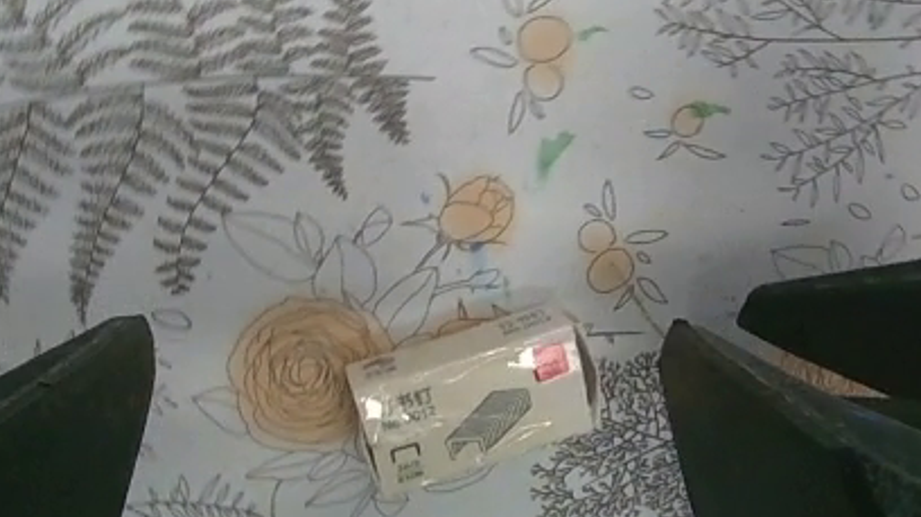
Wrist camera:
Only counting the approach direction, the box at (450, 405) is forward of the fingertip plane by 0.021 m.
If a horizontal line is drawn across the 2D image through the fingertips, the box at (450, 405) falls below it.
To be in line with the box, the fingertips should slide 0.009 m right.
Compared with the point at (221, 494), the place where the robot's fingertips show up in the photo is higher.
